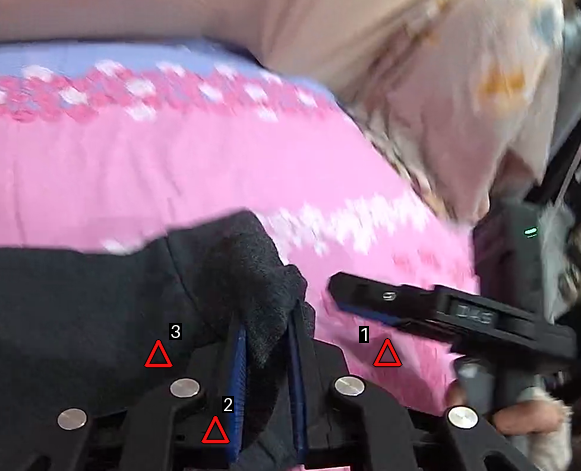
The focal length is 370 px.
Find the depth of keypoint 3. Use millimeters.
Approximately 193mm

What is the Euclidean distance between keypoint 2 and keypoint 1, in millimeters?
Approximately 274mm

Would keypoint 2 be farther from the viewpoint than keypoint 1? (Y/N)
N

